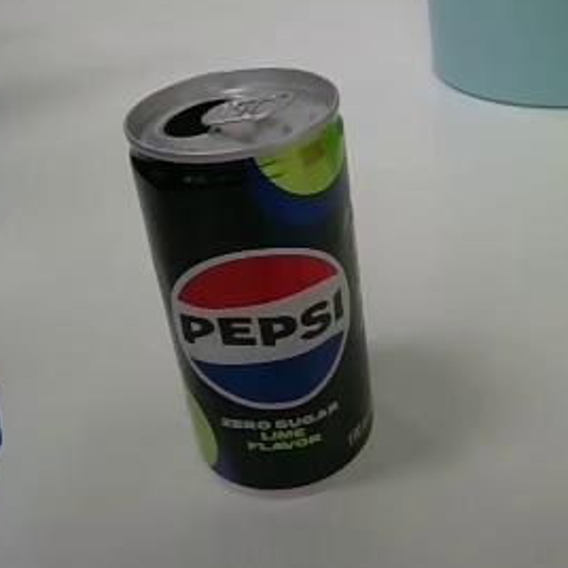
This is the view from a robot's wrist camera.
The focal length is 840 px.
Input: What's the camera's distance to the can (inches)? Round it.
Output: Roughly 7 inches.
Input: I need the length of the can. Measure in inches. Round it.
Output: Roughly 4 inches.
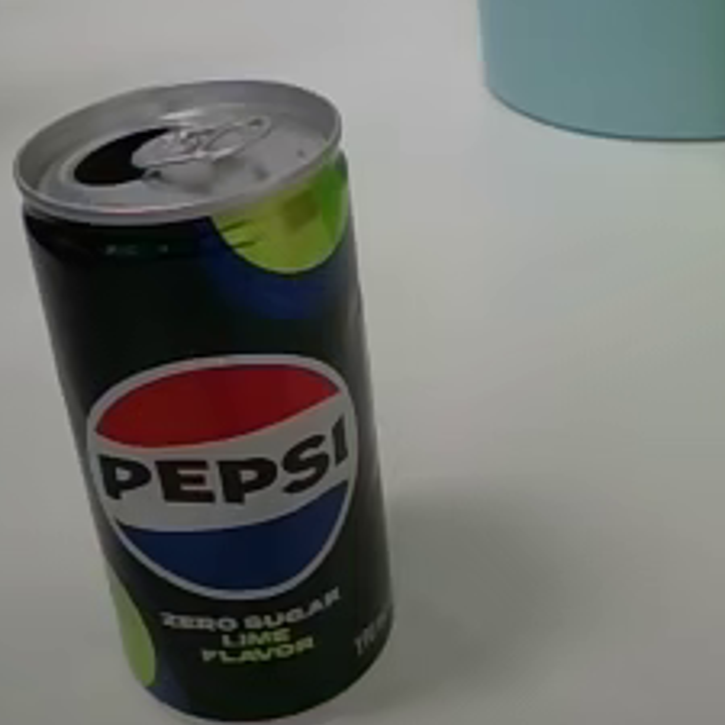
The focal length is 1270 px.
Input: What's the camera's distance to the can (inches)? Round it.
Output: Roughly 7 inches.
